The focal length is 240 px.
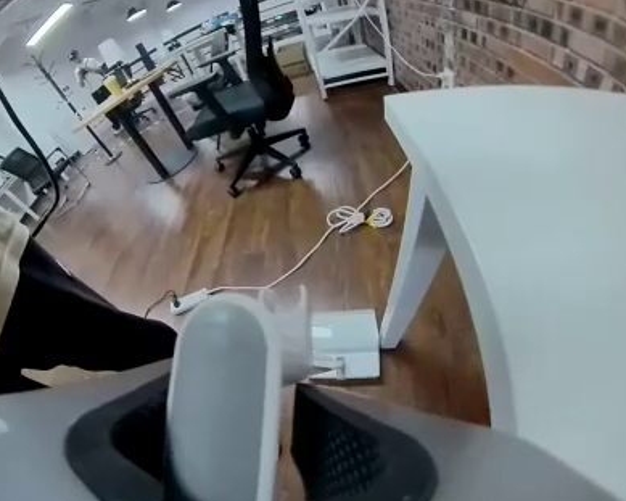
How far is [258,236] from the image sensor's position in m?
1.14

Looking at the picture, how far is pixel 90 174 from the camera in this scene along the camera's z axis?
2312 mm

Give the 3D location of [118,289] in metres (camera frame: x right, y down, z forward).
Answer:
(-1.095, 0.232, 1.094)

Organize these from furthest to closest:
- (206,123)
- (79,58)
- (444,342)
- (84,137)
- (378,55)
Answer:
(84,137) → (79,58) → (378,55) → (206,123) → (444,342)

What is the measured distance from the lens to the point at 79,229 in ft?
5.19

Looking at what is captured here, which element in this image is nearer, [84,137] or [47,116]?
[47,116]

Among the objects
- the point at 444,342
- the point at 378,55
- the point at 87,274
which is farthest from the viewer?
the point at 378,55

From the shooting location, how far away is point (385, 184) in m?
1.18

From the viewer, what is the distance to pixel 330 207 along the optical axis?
3.813ft

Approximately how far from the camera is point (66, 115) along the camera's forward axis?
98.93 inches

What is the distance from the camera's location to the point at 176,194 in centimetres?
150.0

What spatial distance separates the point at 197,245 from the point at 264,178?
1.851 ft

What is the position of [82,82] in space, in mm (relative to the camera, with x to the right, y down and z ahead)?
(-3560, -2808, 2322)

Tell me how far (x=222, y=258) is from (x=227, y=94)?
95.3cm

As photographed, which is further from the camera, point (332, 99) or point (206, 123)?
point (332, 99)

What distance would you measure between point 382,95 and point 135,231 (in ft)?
6.79

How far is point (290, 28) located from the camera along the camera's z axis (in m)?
3.53

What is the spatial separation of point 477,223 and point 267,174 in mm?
1396

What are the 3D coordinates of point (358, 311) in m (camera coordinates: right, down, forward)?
(0.158, 0.209, 0.842)

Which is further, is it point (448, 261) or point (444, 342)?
point (448, 261)

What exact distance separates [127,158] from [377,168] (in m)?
2.76

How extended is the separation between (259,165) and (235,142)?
1.500ft

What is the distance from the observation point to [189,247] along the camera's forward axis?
3.870 feet
